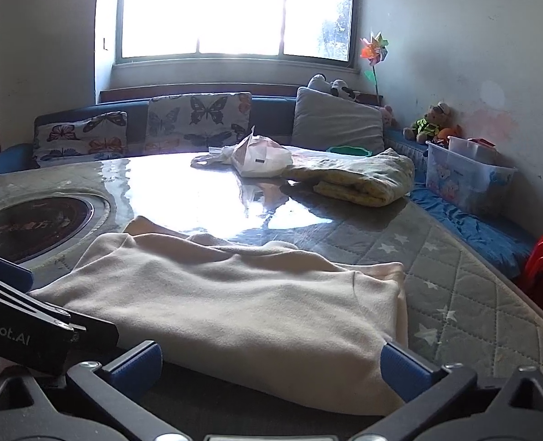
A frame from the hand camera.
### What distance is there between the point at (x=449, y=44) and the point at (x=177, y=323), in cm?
About 218.2 cm, straight-line.

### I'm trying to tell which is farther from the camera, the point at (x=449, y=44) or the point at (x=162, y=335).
the point at (x=449, y=44)

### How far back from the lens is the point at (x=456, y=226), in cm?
Approximately 119.8 cm.

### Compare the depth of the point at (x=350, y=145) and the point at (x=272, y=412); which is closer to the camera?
The point at (x=272, y=412) is the nearer one.

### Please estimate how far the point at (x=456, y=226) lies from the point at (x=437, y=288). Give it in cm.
My estimate is 106.7 cm.

